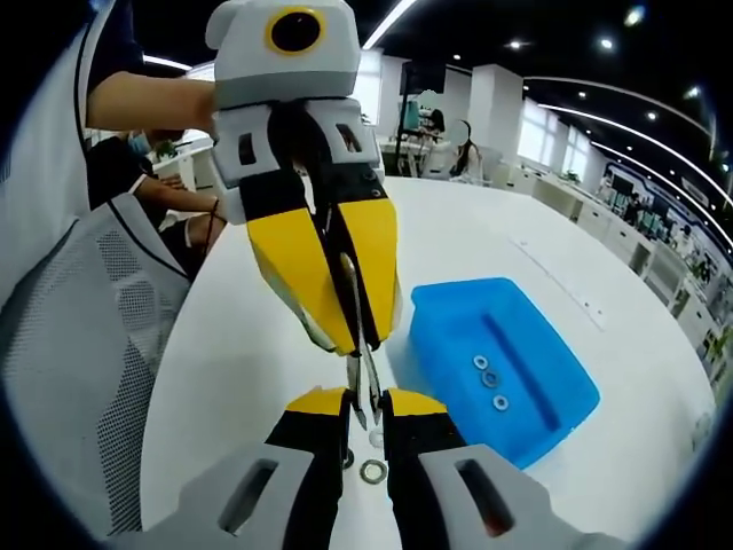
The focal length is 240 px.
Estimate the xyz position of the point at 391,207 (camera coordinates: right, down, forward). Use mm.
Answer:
(8, -26, 83)

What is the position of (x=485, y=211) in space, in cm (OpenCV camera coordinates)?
(31.6, -18.9, 59.0)

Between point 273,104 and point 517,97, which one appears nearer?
point 273,104

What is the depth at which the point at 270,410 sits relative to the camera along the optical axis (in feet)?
0.507

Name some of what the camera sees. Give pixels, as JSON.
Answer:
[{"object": "tweezers", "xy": [371, 382]}, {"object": "mesh chair", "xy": [79, 379]}]

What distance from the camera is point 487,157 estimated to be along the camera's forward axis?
2.044 metres

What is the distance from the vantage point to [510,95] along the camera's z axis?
8.907ft

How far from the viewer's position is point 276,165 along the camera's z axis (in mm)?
79

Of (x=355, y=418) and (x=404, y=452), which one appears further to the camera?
(x=355, y=418)

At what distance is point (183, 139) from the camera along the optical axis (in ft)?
9.341

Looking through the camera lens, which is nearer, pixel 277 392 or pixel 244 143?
pixel 244 143

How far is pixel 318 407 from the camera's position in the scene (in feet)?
0.263

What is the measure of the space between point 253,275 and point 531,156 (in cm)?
585.8

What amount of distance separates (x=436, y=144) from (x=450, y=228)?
2.007 metres

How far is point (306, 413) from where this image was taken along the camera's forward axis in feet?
0.251

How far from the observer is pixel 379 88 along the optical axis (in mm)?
3254

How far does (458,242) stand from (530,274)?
0.144m

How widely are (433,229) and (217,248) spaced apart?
38.6 centimetres
